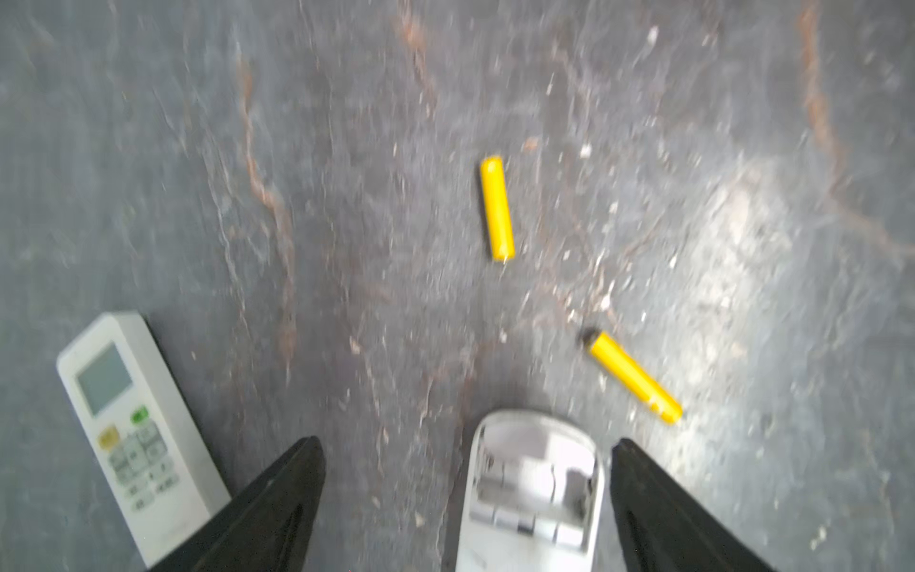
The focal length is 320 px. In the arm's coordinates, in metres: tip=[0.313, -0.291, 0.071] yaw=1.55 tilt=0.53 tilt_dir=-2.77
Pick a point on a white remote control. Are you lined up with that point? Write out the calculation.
White remote control: pixel (160, 471)
Where the gripper would land: (487, 391)
Offset right in the picture ≈ -0.176 m
Offset up in the picture ≈ -0.046 m
Picture right, in the arm's axes = (cos(yaw), sin(yaw)) = (cos(1.55), sin(1.55)) = (0.021, 1.000)
Picture up, in the arm's axes = (-sin(yaw), cos(yaw)) = (-1.000, 0.021)
Move = offset right × picture right + offset up × picture up = -0.176 × (0.021, 1.000) + (-0.046) × (-1.000, 0.021) = (0.042, -0.177) m
Goal = tip + move = (0.313, -0.291) + (0.042, -0.177) = (0.355, -0.468) m
Length of the move = √(0.042² + (-0.177)²) = 0.182 m
Lined up (within 0.02 m)? 0.182 ≥ 0.02, so no
